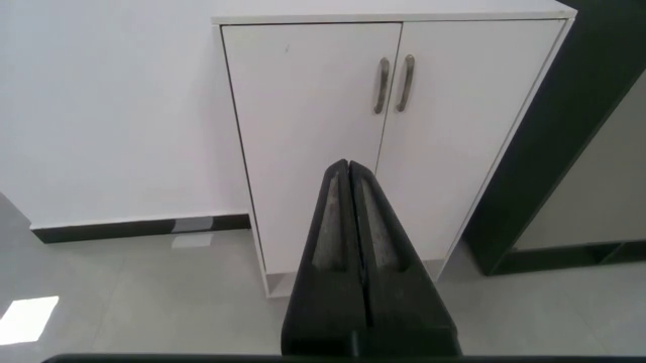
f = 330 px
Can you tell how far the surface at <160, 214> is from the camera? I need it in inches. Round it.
41 in
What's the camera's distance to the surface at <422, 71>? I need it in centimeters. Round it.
57 cm
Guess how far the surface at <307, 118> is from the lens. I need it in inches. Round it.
24 in
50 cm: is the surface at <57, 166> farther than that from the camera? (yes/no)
Yes
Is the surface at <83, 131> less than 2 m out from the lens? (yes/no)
Yes
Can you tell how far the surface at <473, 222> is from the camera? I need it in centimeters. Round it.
116 cm
